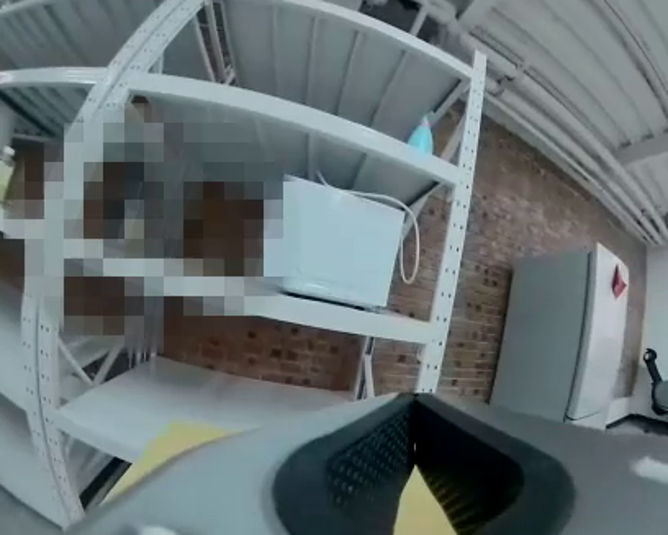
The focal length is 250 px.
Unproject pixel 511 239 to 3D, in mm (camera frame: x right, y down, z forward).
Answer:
(1130, -191, 1314)

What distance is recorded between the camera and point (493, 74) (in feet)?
3.38

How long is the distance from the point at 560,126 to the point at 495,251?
109.8 centimetres

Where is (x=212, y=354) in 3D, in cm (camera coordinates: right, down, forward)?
(-55.3, 37.3, 107.5)

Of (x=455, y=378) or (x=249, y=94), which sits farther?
(x=455, y=378)

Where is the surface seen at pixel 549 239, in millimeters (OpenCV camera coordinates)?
(1560, -222, 1363)

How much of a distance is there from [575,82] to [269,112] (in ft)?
6.79

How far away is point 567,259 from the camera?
33.85 inches

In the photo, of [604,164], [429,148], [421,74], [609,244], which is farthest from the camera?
[609,244]

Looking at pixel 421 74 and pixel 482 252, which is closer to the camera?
pixel 421 74

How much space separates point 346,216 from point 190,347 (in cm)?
96.5

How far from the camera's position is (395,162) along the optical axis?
0.56 metres

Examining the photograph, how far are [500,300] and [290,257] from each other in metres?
1.34

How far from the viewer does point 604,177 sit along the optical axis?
1.20 meters

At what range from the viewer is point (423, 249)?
1231mm

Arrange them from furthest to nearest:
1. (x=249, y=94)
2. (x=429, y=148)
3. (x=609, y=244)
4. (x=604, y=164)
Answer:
(x=609, y=244) → (x=604, y=164) → (x=429, y=148) → (x=249, y=94)

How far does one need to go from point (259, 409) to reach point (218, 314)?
464mm

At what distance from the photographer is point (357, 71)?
77.3cm

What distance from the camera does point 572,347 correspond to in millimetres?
735

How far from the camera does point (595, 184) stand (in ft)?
4.32

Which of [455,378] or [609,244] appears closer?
[455,378]

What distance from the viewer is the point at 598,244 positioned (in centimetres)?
70.3

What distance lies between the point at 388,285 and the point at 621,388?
135.90 inches
